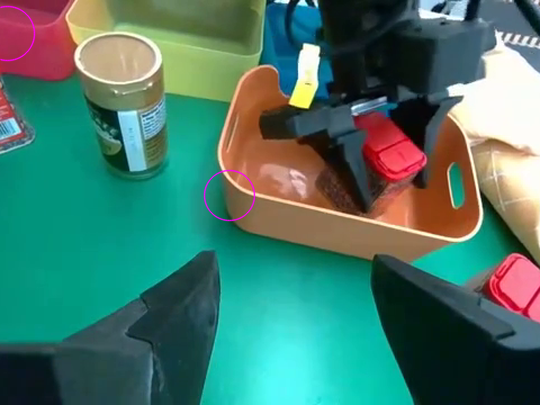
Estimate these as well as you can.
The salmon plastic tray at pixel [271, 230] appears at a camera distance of 30 centimeters.
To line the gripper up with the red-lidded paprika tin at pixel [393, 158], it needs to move 9 centimeters right.
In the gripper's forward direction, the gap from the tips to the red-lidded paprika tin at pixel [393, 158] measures 18 centimeters.
